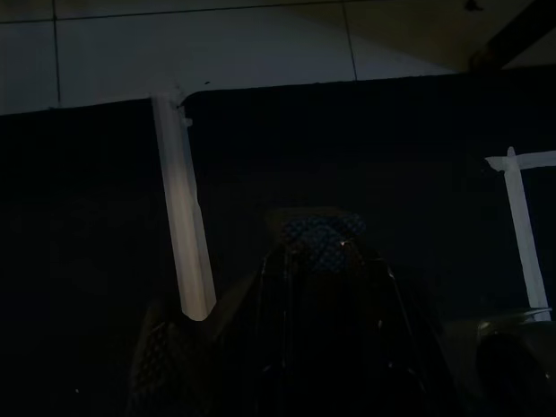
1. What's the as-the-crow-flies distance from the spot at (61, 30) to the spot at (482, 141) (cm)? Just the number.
89.3
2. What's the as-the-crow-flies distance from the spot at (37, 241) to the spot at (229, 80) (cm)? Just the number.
46.9
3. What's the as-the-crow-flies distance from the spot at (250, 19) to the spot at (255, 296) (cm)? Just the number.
79.5
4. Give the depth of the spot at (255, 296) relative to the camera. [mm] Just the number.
83
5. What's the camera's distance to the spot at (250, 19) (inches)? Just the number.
29.8
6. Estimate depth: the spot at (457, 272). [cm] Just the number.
72.4
